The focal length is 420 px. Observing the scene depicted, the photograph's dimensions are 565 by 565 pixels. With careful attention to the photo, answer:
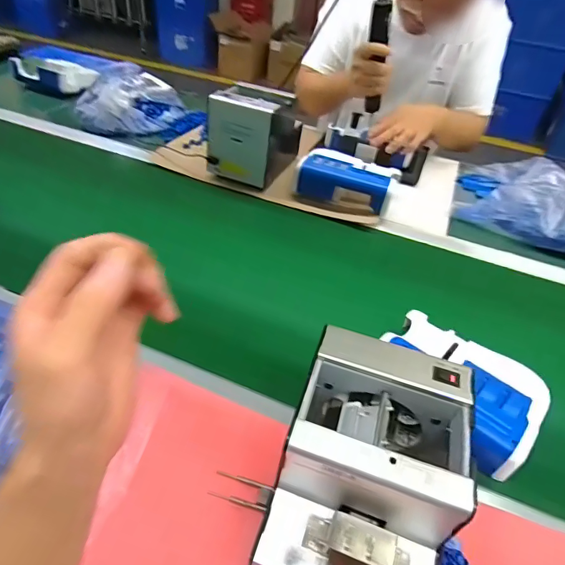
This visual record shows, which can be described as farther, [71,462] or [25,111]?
[25,111]

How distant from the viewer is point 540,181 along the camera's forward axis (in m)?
0.792

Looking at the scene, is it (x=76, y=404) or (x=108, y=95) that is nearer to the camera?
(x=76, y=404)

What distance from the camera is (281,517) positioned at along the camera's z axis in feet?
0.997

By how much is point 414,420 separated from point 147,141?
2.729 ft

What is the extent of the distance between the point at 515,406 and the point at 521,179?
1.678 ft

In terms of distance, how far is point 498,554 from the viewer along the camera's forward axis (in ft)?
1.258

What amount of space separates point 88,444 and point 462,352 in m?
0.437

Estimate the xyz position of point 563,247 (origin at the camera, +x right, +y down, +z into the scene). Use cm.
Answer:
(46.9, -5.7, 73.9)

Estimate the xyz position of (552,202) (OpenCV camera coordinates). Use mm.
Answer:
(463, -136, 762)

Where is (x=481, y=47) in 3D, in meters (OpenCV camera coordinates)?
(0.444, -0.525, 1.001)

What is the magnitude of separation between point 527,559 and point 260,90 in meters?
0.797

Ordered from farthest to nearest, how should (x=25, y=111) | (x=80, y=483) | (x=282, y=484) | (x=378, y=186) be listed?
1. (x=25, y=111)
2. (x=378, y=186)
3. (x=282, y=484)
4. (x=80, y=483)

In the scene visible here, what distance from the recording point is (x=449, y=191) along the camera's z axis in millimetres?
899

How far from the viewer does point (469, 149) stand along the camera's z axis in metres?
1.064

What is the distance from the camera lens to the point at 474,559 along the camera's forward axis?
38.5 cm

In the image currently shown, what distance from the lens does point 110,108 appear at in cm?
90.1

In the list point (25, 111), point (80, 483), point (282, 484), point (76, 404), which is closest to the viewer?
point (76, 404)

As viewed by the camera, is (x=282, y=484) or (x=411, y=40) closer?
(x=282, y=484)

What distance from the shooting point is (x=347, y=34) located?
1.028 m

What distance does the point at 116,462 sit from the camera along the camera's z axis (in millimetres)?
375

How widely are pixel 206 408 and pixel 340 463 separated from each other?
186mm

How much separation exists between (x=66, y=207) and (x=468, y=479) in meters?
1.315
